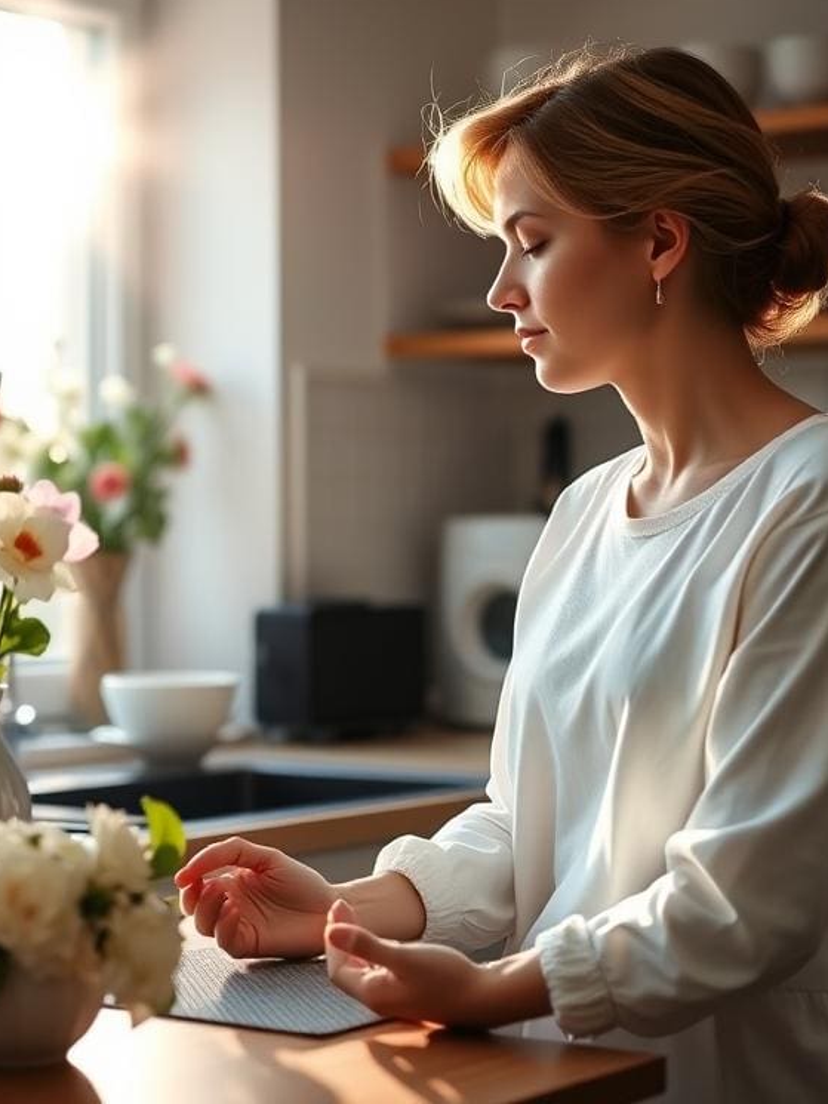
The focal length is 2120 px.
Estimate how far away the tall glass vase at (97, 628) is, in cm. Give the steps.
Endpoints: (101, 549), (94, 727)
Actual size ≈ 29.2 cm
Size in pixels = sqrt((101 - 94)^2 + (727 - 549)^2) = 178 px
Depth = focal length * actual size / size in pixels = 2120 * 29.2 / 178 = 347.8 cm
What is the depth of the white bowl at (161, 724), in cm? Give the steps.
Endpoints: (100, 693), (238, 693)
Actual size ≈ 20.4 cm
Size in pixels = 238 - 100 = 138 px
Depth = focal length * actual size / size in pixels = 2120 * 20.4 / 138 = 313.4 cm
